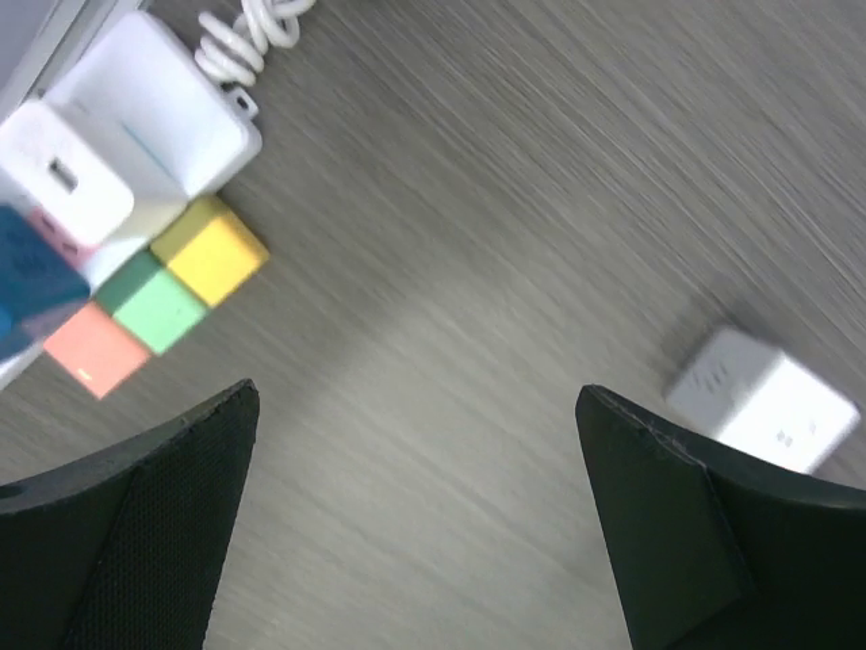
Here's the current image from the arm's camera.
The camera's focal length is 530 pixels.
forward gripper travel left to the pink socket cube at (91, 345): 0.096 m
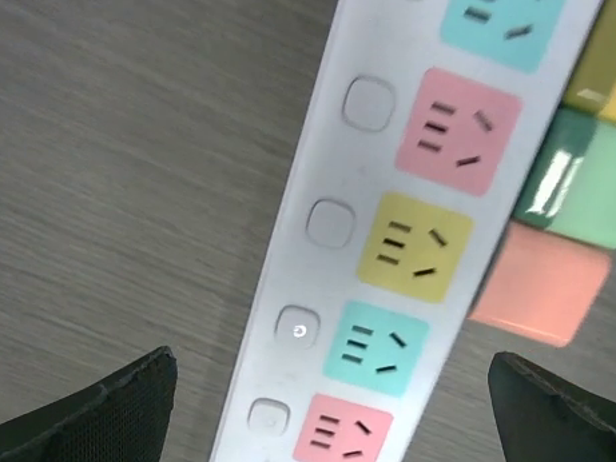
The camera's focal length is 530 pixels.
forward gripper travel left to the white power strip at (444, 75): 0.081 m
